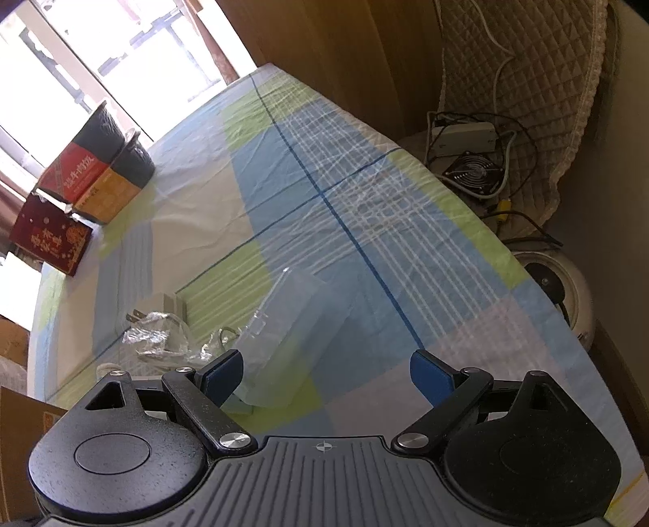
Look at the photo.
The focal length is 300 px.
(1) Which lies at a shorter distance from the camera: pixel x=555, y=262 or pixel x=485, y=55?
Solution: pixel x=555, y=262
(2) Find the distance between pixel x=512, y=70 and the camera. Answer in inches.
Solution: 15.8
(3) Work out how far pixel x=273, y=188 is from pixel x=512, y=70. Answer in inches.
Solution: 21.3
